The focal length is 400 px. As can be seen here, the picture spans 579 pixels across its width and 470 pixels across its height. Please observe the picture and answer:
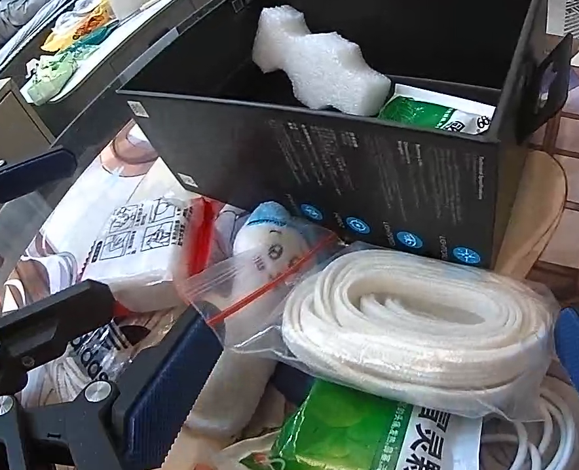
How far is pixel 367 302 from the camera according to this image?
11.7 centimetres

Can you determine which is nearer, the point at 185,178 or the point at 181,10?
the point at 185,178

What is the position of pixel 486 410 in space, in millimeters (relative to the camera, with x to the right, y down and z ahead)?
(49, 48, 89)

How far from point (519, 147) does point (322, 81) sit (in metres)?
0.11

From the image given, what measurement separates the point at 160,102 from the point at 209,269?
74 mm

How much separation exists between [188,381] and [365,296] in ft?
0.19

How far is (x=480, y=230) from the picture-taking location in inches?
4.59

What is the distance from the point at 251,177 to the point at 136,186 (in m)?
0.12

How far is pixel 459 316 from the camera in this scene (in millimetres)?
112

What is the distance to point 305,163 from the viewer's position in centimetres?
14.1

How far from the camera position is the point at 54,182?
20.1 centimetres

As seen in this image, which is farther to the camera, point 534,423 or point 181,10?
point 181,10

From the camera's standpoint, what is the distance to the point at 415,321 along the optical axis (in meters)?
0.11

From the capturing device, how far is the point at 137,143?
11.49 inches

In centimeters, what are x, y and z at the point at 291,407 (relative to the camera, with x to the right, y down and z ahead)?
(-0.2, 6.5, 14.3)

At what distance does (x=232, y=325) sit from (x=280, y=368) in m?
0.03

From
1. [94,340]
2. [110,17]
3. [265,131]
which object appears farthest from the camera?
[110,17]

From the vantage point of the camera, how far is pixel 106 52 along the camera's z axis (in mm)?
844

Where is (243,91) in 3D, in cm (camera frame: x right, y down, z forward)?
(-3.2, -8.8, 24.1)

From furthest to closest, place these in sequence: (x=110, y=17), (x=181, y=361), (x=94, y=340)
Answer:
(x=110, y=17) > (x=94, y=340) > (x=181, y=361)

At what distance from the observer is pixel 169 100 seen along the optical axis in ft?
0.51

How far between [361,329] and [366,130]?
55mm
